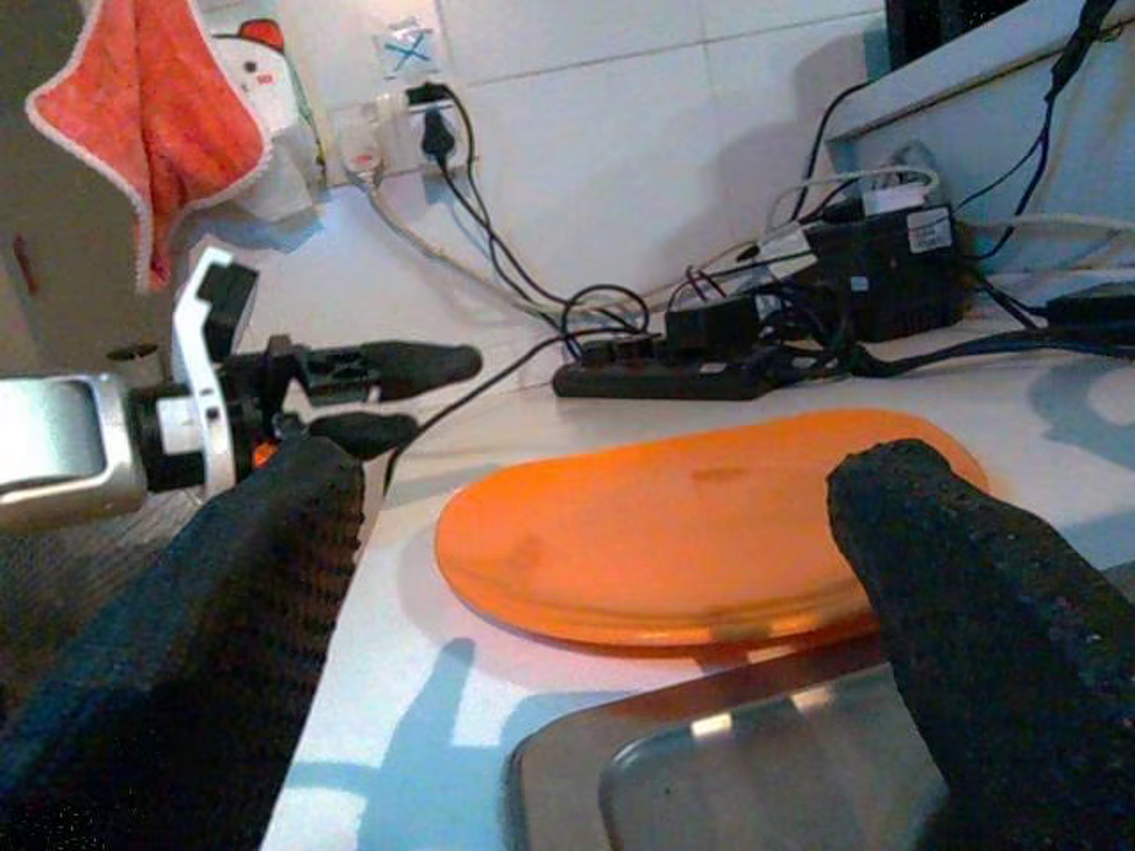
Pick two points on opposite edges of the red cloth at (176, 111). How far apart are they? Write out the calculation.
Real size ≈ 14.0 cm
Opposite edges: (92, 167), (228, 77)
Size in pixels = √((228 - 92)² + (167 - 77)²) = 163 px
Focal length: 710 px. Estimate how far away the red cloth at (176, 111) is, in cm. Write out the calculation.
Depth = focal length × real size / size in pixels = 710 × 14.0 / 163 = 61.0 cm
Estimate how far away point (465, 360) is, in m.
0.357
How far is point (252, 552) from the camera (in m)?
0.071
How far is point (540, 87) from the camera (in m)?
0.749
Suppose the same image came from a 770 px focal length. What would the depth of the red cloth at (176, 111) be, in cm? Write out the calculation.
Depth = focal length × real size / size in pixels = 770 × 14.0 / 163 = 66.1 cm
